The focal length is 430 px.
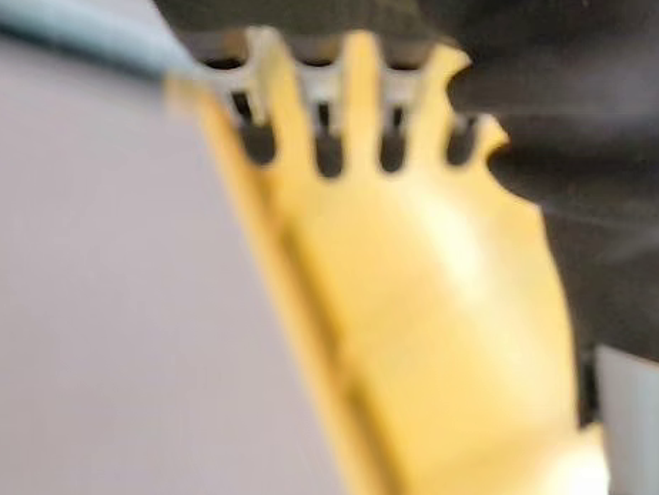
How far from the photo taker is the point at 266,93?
0.182 m

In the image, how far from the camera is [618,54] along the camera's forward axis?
0.177ft

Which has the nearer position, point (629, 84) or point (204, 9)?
point (629, 84)

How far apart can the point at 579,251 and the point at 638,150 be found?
0.083 ft

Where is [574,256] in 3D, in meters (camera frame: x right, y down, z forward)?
(0.046, 0.002, 0.080)

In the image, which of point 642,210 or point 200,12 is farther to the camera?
point 200,12

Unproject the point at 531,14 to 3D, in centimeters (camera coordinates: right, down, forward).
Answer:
(2.9, -3.3, 6.1)

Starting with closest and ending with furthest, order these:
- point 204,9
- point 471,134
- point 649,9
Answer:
point 649,9, point 204,9, point 471,134

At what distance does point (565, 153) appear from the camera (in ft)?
0.216

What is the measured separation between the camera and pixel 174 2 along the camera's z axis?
9.2 cm

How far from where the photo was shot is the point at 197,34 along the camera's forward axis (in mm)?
135

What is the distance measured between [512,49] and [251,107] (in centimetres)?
13.6

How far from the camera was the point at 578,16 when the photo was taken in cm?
5.6

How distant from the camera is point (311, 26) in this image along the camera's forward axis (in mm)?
91

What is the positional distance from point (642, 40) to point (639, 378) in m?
0.085

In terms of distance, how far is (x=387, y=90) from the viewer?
185 millimetres

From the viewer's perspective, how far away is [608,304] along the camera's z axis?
8.1 cm

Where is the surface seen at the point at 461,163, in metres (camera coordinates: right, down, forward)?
(0.061, -0.039, 0.197)

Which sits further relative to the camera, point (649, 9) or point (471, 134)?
point (471, 134)

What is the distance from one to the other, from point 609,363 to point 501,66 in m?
0.082

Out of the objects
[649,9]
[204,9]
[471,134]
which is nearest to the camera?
[649,9]

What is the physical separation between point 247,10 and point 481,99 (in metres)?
0.053
